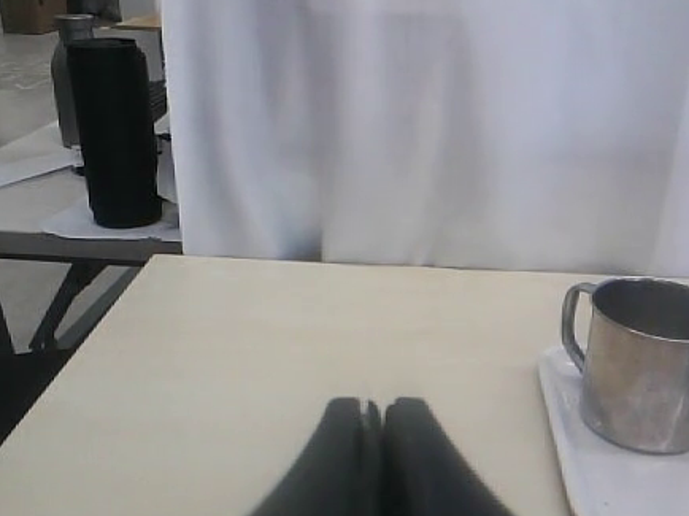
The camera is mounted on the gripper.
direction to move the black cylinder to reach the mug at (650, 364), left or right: right
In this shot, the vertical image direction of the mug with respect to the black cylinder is down.
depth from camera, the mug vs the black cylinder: closer
